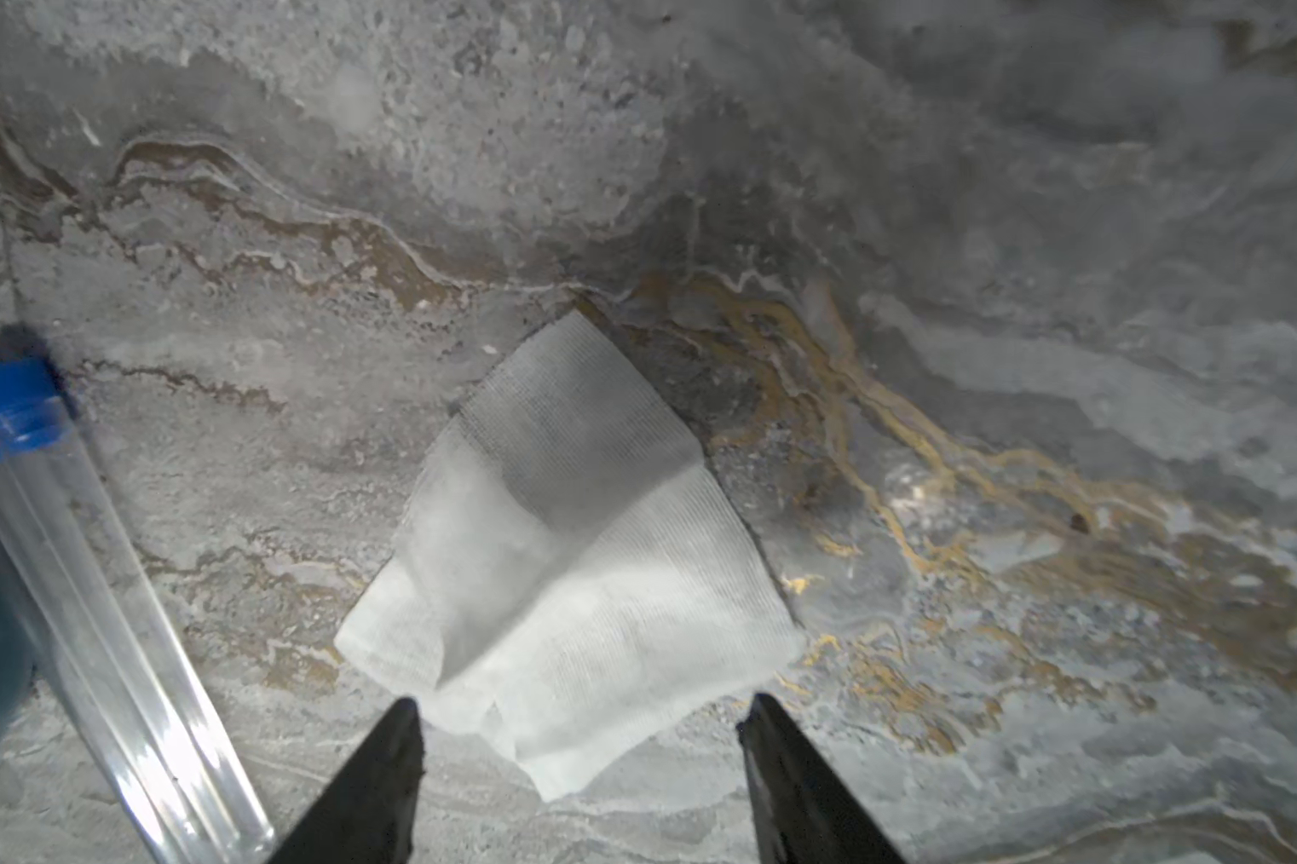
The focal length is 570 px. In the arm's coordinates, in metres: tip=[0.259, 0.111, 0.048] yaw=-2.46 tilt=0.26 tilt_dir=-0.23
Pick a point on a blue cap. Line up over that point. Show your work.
Blue cap: pixel (13, 389)
Where the gripper would land: (621, 587)
Error right in the picture ~ -0.151 m
Error up in the picture ~ 0.040 m
Picture right, in the arm's axes = (cos(yaw), sin(yaw)) = (cos(-2.46), sin(-2.46)) = (-0.777, -0.630)
Picture up, in the arm's axes = (-sin(yaw), cos(yaw)) = (0.630, -0.777)
Move = error right * picture right + error up * picture up = -0.151 * (-0.777, -0.630) + 0.040 * (0.630, -0.777) = (0.143, 0.064) m
New position = tip + move = (0.259, 0.111) + (0.143, 0.064) = (0.402, 0.175) m
Length of the move = sqrt(0.143**2 + 0.064**2) = 0.157 m
Lined up before the move (within 0.02 m)? 0.157 >= 0.02, so no
